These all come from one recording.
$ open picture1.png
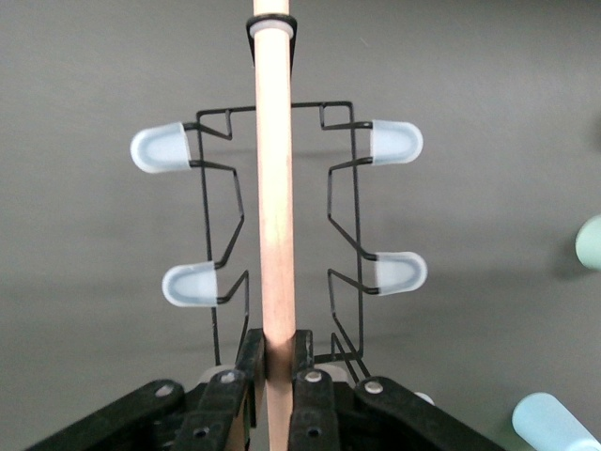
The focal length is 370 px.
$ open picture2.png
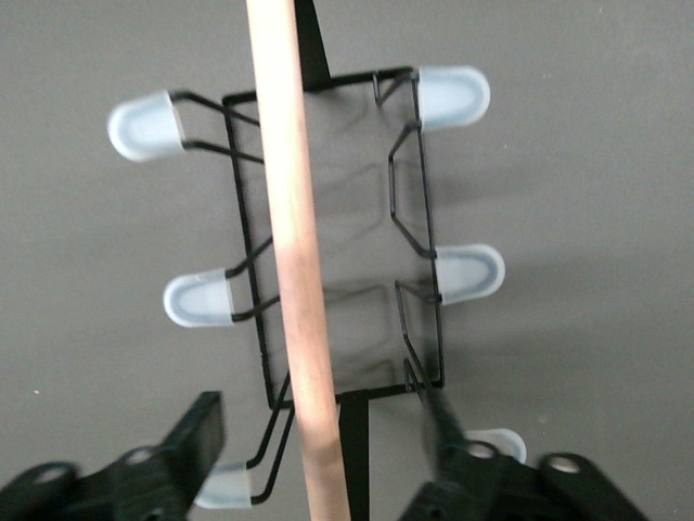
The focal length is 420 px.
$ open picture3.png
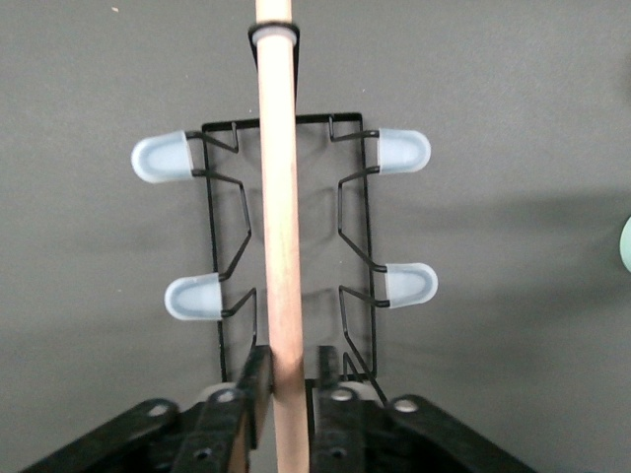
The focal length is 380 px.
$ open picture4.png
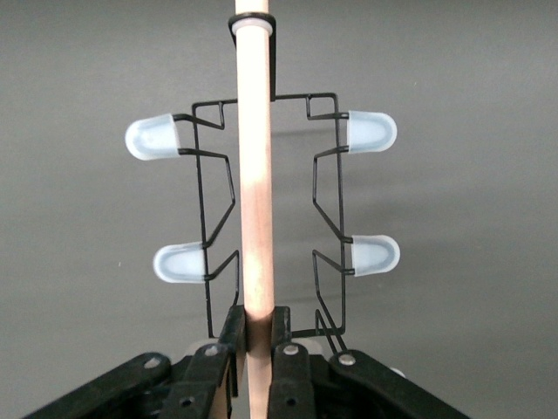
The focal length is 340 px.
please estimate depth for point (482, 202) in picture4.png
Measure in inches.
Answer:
About 19.4 in
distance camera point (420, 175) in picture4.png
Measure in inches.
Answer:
About 19.1 in
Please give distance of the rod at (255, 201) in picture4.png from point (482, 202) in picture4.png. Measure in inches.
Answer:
About 18.2 in
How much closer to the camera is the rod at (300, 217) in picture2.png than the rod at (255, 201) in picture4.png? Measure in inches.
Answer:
0.9 in
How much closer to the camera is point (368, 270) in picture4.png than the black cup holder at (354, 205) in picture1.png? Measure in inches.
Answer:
11.5 in
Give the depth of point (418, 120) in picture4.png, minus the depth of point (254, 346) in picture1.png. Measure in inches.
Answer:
12.7 in
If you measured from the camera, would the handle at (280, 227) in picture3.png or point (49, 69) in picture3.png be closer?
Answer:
The handle at (280, 227) in picture3.png
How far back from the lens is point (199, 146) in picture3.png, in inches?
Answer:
About 12.5 in
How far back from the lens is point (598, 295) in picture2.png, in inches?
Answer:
About 12.1 in
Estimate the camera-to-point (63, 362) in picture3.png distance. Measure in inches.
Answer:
About 12.8 in
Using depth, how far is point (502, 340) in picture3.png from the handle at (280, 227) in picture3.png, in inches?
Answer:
About 11.6 in
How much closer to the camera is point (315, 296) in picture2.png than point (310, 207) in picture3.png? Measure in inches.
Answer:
7.9 in
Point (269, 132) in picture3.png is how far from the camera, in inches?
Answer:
About 5.6 in
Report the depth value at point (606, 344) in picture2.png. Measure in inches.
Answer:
About 12.3 in
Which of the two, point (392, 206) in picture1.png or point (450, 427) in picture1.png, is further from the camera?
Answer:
Point (392, 206) in picture1.png
